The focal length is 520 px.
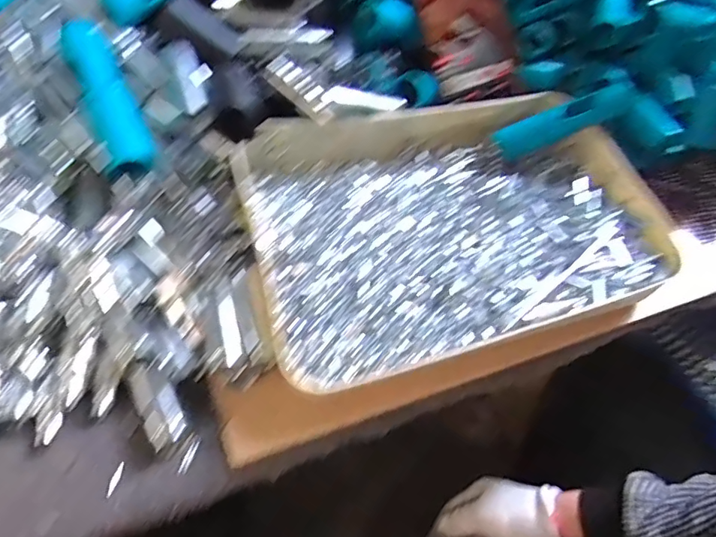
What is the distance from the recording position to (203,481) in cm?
33.4

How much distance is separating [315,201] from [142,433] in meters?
0.21

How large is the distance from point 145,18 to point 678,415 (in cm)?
71.2

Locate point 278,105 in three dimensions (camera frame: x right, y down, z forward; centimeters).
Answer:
(-6.3, -12.8, 40.7)

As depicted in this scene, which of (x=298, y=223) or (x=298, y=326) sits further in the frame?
(x=298, y=223)

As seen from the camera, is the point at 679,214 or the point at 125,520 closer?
the point at 125,520

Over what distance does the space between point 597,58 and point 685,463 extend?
51.0cm

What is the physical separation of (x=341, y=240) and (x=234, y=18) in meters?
0.20

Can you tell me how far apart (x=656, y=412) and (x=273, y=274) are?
55.1cm

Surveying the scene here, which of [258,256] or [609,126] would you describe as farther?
[609,126]

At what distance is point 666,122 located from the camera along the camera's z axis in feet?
1.58

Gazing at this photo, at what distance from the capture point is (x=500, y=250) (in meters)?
0.41

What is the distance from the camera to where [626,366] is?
0.64m

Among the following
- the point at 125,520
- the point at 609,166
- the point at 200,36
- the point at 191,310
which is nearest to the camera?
the point at 125,520

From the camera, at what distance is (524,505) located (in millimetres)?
482

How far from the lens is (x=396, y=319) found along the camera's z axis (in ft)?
1.18

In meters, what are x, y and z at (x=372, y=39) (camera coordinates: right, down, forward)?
(0.013, -0.203, 0.459)

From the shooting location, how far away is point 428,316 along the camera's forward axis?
14.25 inches

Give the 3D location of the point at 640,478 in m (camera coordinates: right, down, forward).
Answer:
(0.249, 0.185, 0.457)

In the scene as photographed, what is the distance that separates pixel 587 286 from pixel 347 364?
197mm

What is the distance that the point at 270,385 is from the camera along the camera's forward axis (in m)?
0.37

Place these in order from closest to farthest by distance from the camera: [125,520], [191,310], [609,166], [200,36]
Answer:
[125,520], [191,310], [200,36], [609,166]

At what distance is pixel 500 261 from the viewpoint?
39.9 centimetres
